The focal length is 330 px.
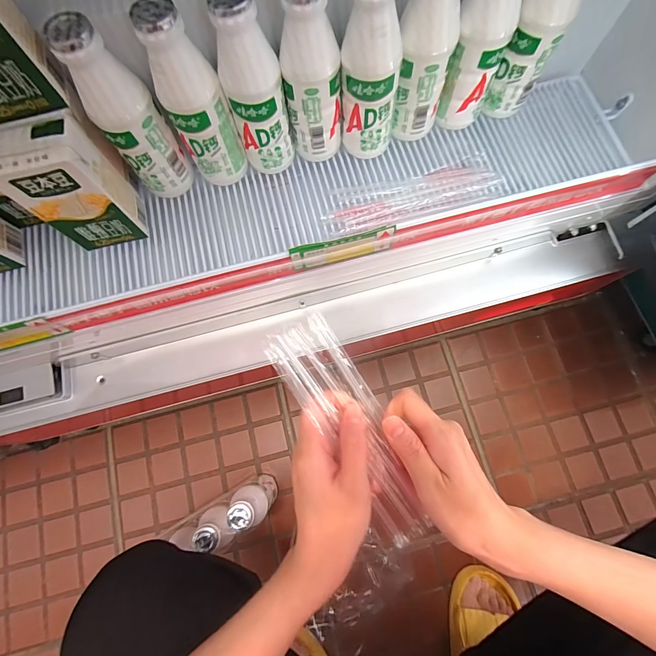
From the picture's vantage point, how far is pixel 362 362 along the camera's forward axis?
1.889ft

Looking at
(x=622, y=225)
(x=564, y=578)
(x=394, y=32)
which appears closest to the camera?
(x=564, y=578)

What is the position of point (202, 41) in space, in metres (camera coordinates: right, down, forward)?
(-0.099, -0.228, 0.263)

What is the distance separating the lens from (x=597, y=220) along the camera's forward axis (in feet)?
1.334

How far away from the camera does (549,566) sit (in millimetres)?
201

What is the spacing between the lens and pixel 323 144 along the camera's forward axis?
33.1 centimetres

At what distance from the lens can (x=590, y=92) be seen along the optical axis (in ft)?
1.209

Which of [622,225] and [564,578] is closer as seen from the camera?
[564,578]

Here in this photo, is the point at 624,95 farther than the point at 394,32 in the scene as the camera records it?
Yes

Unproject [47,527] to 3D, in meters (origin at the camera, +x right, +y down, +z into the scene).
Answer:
(-0.459, 0.327, 0.545)

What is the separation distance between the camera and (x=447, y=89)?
31.8cm

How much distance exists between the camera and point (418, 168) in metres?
0.351

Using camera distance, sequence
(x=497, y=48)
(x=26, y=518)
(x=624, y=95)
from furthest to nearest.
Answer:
(x=26, y=518), (x=624, y=95), (x=497, y=48)

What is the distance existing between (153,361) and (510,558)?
41.3 centimetres

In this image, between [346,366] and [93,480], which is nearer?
[346,366]

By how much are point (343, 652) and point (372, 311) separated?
0.512 metres

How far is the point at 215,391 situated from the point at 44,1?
0.488 metres

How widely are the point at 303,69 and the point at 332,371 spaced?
23.8 cm

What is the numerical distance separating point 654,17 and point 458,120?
195mm

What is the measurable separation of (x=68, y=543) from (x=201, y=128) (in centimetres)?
65.6

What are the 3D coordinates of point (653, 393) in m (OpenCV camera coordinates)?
(0.568, 0.114, 0.568)

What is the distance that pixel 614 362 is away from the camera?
1.907ft

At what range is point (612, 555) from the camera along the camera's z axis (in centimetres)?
20.5
